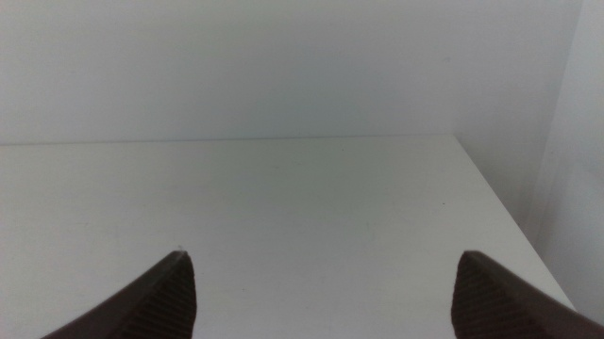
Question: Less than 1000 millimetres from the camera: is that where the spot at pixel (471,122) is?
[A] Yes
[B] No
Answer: [A]

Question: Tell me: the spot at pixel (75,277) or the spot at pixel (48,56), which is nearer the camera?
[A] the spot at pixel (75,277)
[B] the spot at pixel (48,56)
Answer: [A]

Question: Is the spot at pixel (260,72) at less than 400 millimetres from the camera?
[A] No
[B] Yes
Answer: [A]

